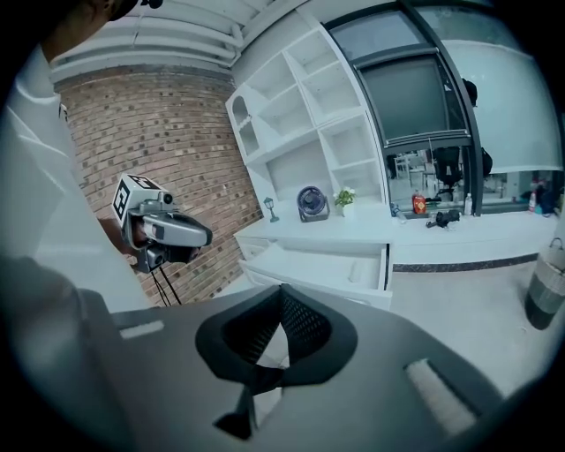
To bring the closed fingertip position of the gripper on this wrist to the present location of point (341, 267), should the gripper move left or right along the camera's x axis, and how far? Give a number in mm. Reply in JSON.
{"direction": "right", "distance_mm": 246}

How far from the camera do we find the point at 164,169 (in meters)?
0.73

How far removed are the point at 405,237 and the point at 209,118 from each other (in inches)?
80.55

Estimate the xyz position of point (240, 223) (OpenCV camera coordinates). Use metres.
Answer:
(-0.405, 0.010, 1.220)

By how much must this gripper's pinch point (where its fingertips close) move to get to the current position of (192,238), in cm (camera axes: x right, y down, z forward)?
(-11.6, -3.1, 5.2)

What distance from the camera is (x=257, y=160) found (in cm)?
108.2

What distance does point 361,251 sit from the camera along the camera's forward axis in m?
0.54

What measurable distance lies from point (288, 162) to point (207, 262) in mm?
1123

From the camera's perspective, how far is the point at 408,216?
3.285 feet

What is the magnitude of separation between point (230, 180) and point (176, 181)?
473mm

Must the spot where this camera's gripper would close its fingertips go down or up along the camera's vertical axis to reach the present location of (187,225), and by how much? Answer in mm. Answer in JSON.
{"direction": "up", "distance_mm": 49}

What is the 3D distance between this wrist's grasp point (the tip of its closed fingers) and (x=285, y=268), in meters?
0.56

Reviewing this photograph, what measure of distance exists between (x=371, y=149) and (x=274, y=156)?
0.80m

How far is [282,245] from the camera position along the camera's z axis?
0.80 meters

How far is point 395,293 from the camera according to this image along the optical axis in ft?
2.69

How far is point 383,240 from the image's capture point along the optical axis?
38.3cm

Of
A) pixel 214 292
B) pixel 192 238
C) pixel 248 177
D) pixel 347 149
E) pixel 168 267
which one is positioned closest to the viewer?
pixel 192 238

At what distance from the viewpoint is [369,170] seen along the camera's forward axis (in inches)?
33.55

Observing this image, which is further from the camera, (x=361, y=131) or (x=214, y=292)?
(x=214, y=292)

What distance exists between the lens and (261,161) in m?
1.16

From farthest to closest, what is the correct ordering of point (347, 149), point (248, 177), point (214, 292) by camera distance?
point (248, 177), point (214, 292), point (347, 149)

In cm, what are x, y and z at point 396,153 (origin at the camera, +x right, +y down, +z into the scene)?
(97.5, -60.0, 86.5)

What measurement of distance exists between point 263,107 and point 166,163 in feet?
2.68

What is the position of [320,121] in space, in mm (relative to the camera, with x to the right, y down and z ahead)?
(215, -599, 662)

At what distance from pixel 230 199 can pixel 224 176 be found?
22.4cm

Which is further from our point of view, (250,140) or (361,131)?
(250,140)

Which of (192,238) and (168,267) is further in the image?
(168,267)
